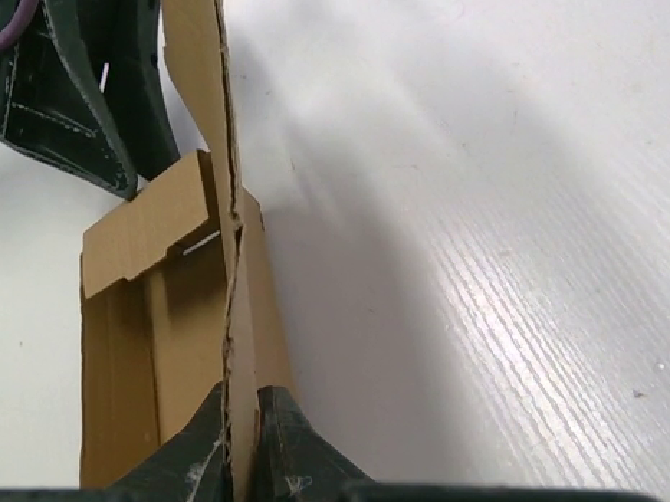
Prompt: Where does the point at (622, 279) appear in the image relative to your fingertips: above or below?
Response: above

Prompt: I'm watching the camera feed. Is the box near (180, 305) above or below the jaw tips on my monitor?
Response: above

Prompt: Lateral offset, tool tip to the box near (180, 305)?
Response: 4.5 cm left

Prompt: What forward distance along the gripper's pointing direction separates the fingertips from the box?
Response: about 13.9 cm

